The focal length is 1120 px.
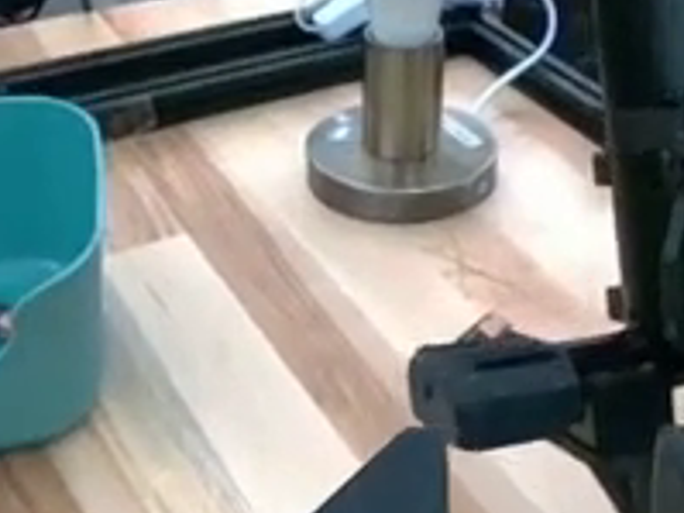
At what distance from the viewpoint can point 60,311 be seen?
387 millimetres

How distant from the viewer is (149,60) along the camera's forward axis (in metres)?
0.663

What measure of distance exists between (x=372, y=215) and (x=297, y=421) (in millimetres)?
145

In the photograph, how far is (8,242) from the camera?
505 millimetres

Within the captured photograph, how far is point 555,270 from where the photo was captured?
51.2 centimetres

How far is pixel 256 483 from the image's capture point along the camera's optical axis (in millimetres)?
405

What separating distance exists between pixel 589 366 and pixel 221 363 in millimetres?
204

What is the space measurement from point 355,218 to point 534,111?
0.498ft

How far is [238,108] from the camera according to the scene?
0.650 meters

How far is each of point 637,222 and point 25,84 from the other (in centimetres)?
43.1

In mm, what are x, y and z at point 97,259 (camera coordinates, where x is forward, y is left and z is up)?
(399, 84, -2)

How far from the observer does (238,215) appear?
21.99 inches

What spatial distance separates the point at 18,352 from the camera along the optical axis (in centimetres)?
38.7

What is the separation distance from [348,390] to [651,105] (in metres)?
0.195

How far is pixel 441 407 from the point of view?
0.290 metres

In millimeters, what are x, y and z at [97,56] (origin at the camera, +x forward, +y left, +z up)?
(666, 140, 115)

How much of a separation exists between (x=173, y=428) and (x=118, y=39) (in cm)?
36.3

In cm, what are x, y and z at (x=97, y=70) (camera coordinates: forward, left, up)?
(65.3, 13.7, 10.5)
